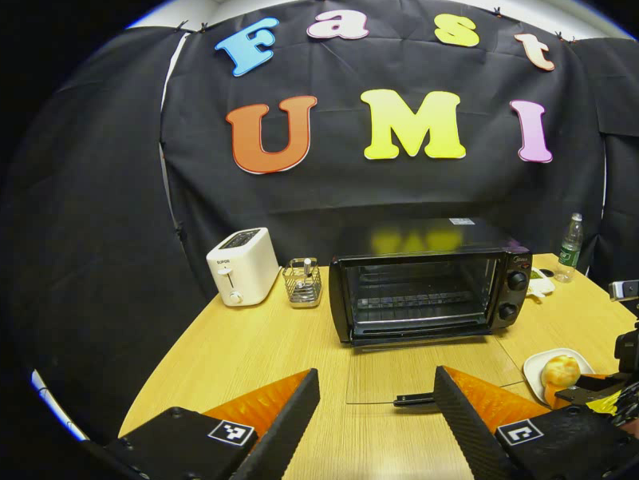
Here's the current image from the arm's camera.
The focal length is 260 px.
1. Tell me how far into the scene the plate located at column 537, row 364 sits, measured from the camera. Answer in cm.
25.8
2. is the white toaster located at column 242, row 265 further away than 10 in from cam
yes
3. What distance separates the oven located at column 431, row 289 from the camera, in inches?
19.6
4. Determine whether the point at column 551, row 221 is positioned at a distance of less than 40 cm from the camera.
no
